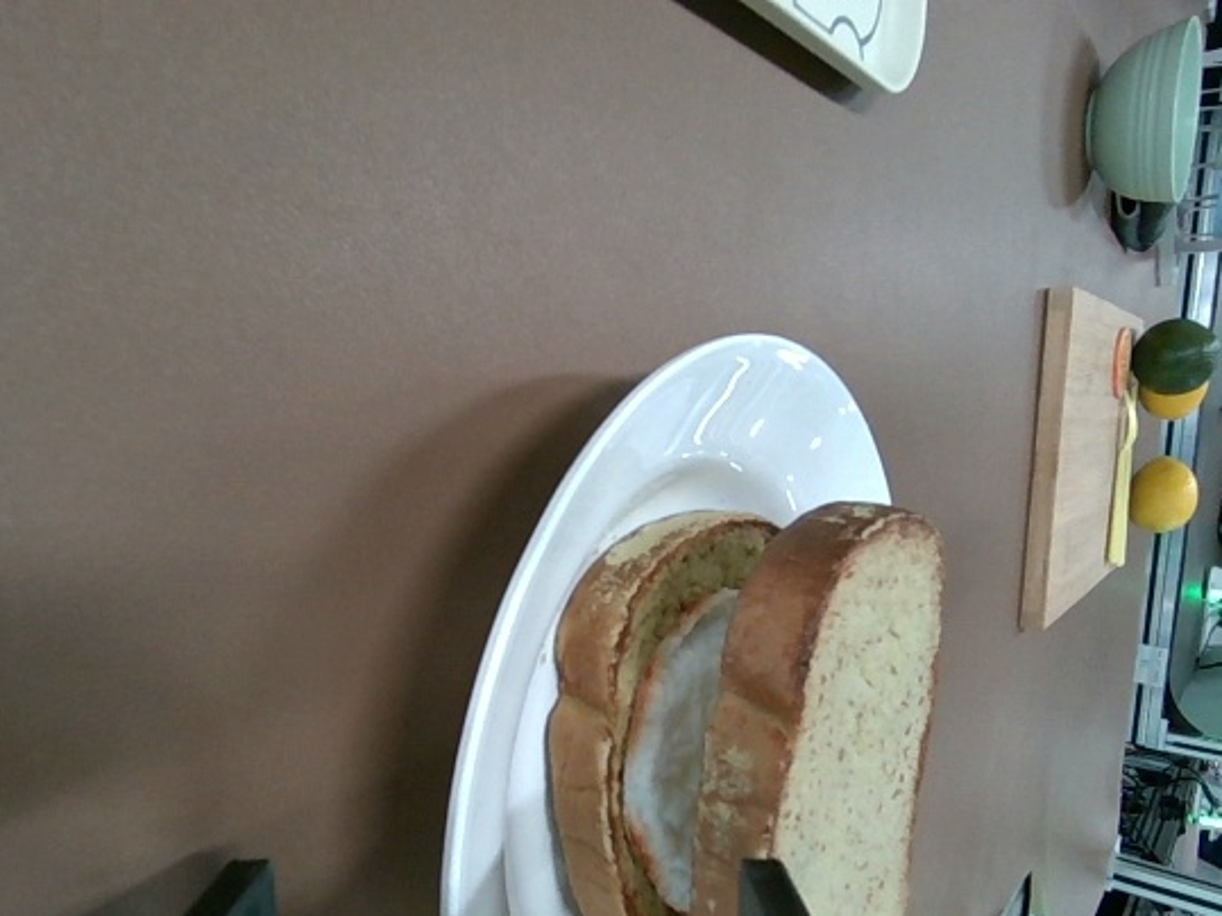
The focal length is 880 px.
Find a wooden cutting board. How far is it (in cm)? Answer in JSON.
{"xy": [1078, 425], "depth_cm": 63.0}
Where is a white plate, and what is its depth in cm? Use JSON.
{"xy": [744, 425], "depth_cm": 23.7}
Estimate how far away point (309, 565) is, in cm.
16.5
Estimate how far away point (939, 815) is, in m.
0.516
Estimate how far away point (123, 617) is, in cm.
13.9
